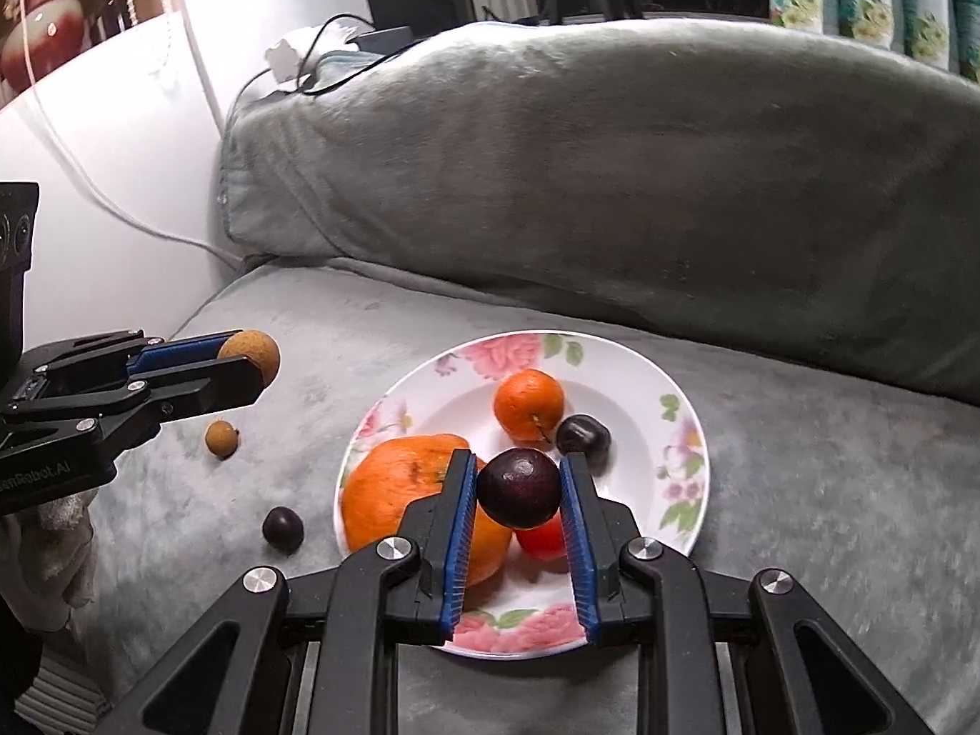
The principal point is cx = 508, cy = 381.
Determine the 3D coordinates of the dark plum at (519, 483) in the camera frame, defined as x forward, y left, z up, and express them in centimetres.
(11.1, -0.2, -3.4)
